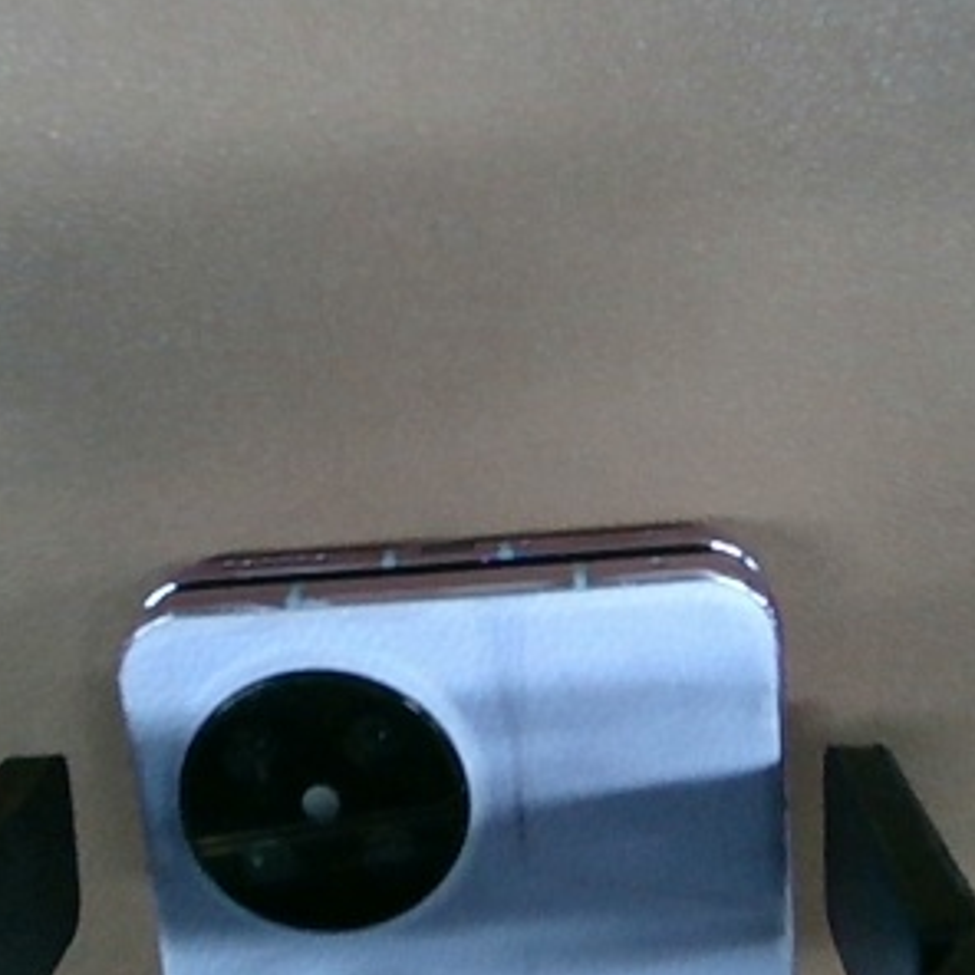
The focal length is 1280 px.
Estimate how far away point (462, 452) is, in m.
0.149
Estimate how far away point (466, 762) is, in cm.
13.6
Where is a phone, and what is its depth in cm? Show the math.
Location: (466, 779)
Edge pixels: (145, 831), (784, 807)
Apparent size = √((784 − 145)² + (831 − 807)²) = 639 px
Physical size ≈ 7.0 cm
Distance from the camera = focal length × physical size ÷ apparent size = 1280 × 7.0 ÷ 639 = 14.0 cm
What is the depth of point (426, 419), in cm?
14.8
